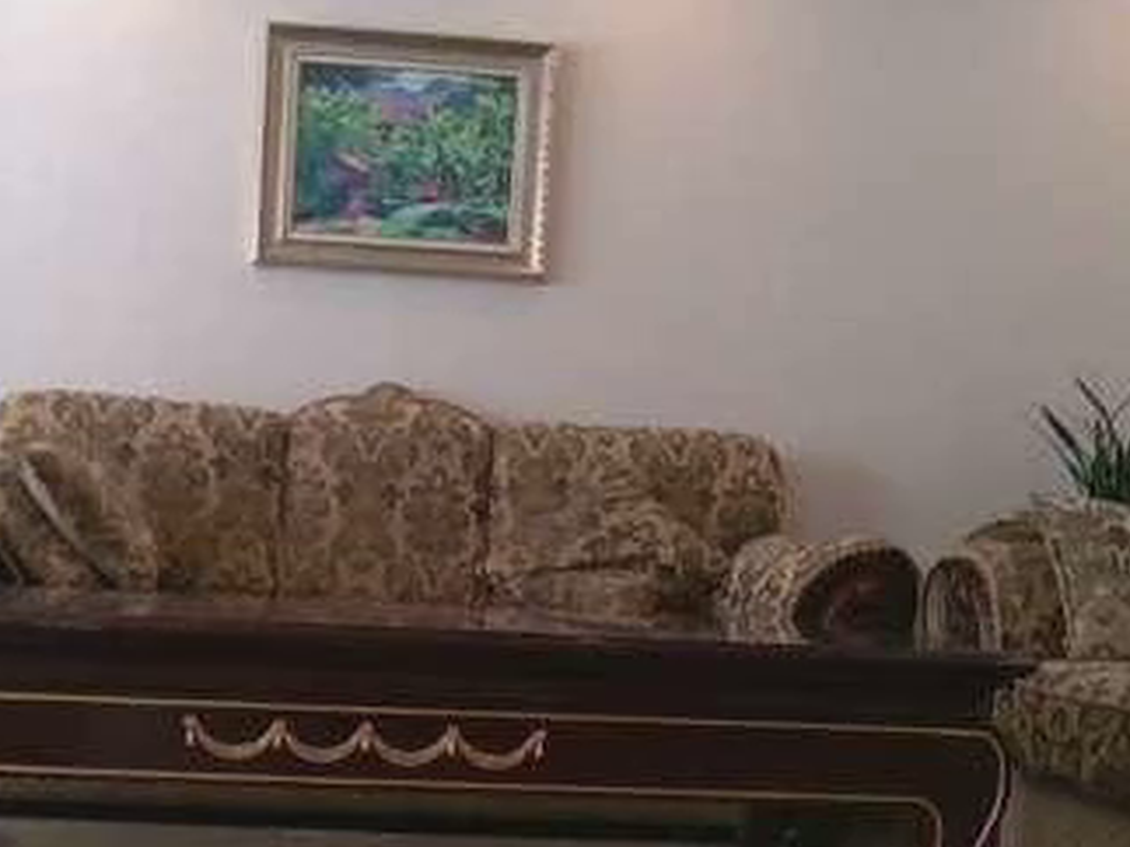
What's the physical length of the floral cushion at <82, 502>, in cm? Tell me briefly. 38.4 centimeters.
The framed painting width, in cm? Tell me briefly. I'd put it at 78.0 centimeters.
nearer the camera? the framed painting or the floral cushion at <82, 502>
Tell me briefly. The floral cushion is nearer the lens.
